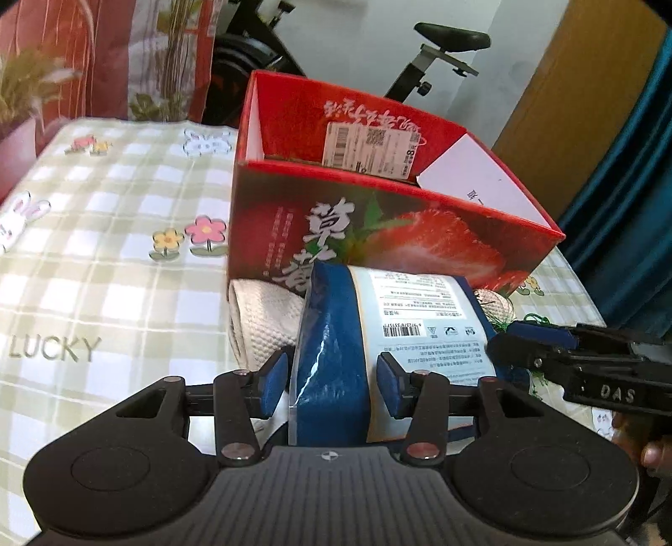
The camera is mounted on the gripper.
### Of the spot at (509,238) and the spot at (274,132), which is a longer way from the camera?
The spot at (274,132).

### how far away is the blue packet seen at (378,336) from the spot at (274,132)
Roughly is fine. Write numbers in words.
Thirty centimetres.

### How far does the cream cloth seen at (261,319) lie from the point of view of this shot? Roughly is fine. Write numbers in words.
Twenty centimetres.

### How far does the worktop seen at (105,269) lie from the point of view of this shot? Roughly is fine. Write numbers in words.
Twenty-two centimetres.

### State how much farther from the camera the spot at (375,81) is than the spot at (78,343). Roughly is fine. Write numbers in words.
Ninety-one centimetres.

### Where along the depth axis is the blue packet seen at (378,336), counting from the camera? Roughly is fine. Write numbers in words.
Seventeen centimetres.

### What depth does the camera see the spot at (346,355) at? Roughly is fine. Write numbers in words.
Sixteen centimetres.

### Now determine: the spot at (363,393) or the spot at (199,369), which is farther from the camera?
The spot at (199,369).

